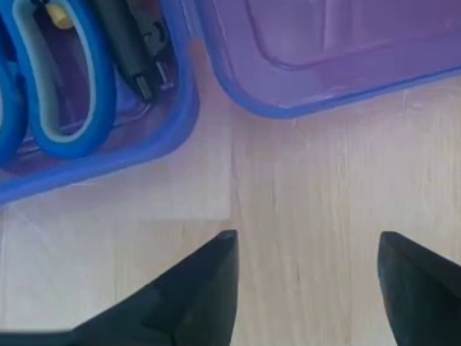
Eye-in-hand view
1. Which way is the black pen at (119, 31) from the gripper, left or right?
left
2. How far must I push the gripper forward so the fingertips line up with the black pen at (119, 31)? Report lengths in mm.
63
